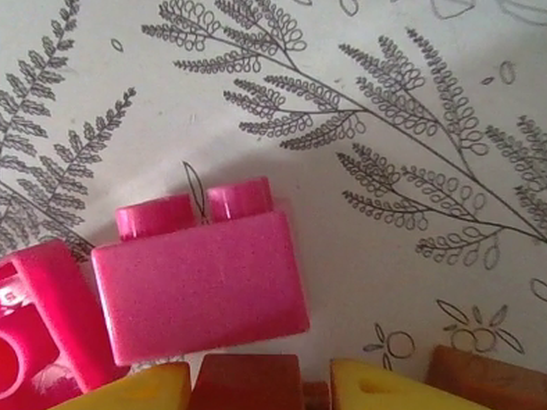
**For the bright pink lego seen at (185, 287) to end up horizontally centred in the image, which way sideways does it need to move?**
right

**Quick one: the bright pink lego seen at (185, 287) wider than 1.4 cm? True or false?**
true

